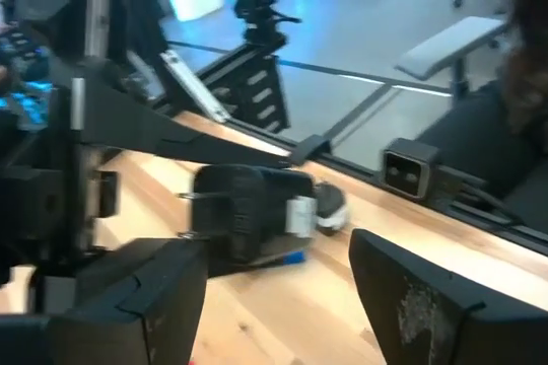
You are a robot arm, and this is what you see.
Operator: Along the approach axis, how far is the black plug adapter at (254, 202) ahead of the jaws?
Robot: 1.3 cm
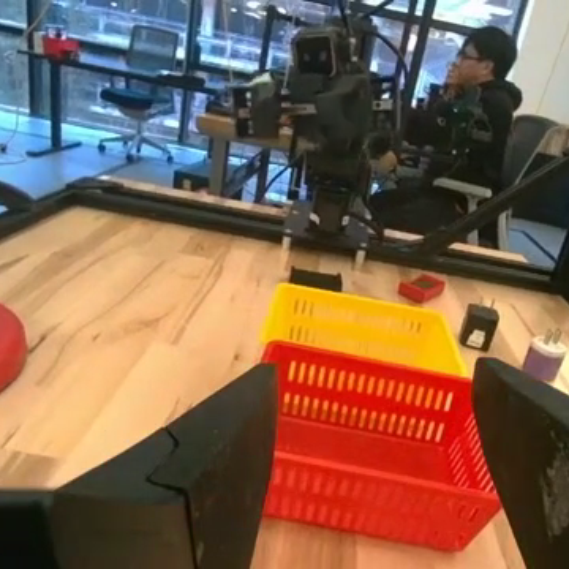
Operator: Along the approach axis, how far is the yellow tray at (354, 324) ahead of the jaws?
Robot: 33.1 cm
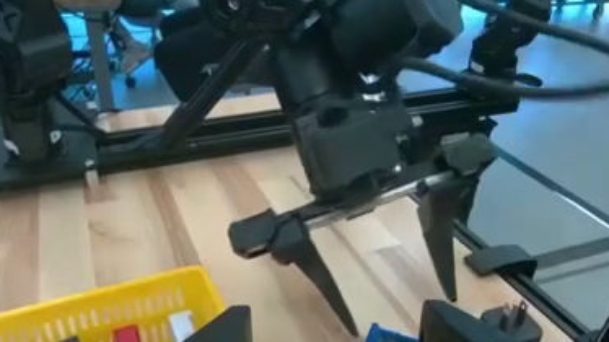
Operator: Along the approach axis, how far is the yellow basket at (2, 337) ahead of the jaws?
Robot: 18.0 cm
